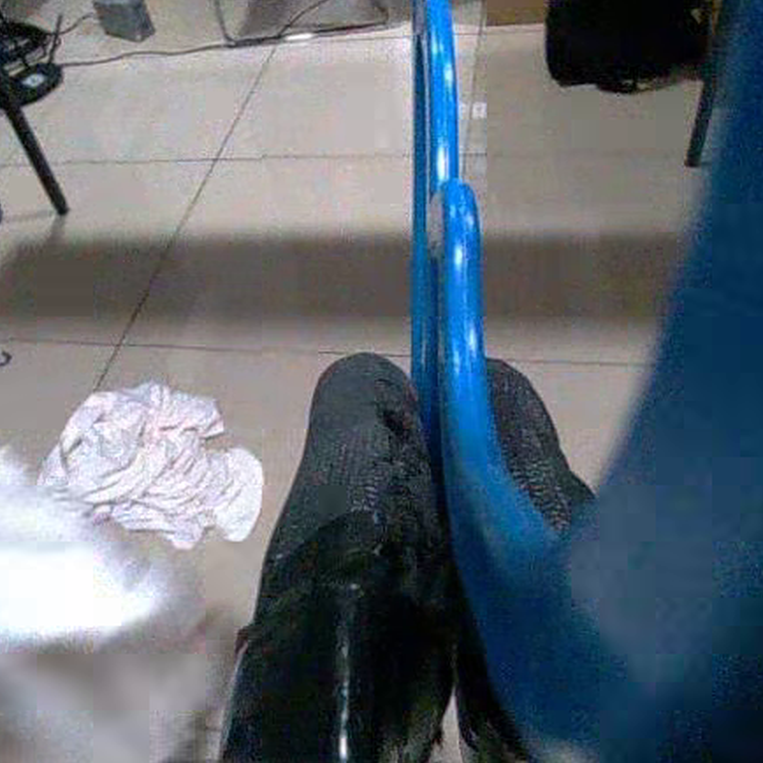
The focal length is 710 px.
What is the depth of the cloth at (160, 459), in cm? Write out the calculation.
Physical span: about 21.9 cm
Edges: (137, 529), (183, 394)
Span in the image = sqrt((183 - 137)^2 + (529 - 394)^2) = 143 px
Depth = focal length * physical span / span in the image = 710 * 21.9 / 143 = 108.7 cm
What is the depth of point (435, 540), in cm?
6.5
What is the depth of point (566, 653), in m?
0.063
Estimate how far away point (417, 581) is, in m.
0.062
